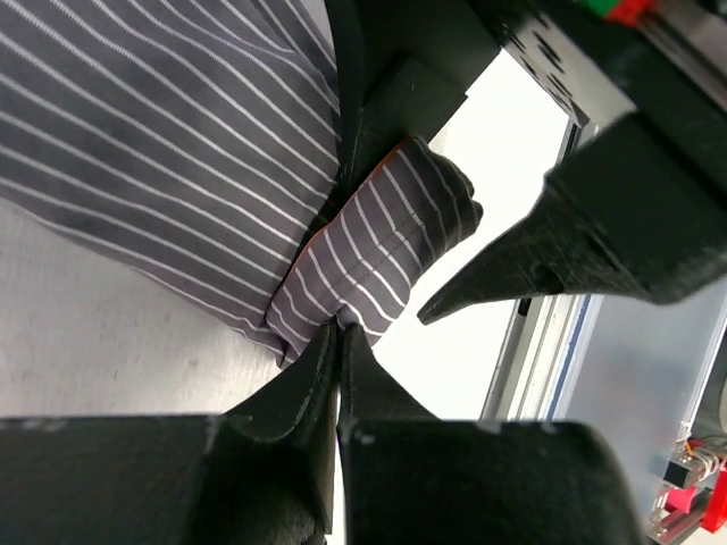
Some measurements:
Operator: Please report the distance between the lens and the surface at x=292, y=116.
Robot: 14.2 cm
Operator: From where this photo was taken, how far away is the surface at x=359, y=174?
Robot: 15.2 cm
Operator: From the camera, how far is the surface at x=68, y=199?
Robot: 12.1 cm
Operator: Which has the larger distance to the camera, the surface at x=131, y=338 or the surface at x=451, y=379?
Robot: the surface at x=451, y=379
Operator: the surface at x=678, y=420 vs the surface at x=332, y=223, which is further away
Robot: the surface at x=678, y=420
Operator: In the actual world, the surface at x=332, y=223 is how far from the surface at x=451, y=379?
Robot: 14.7 cm
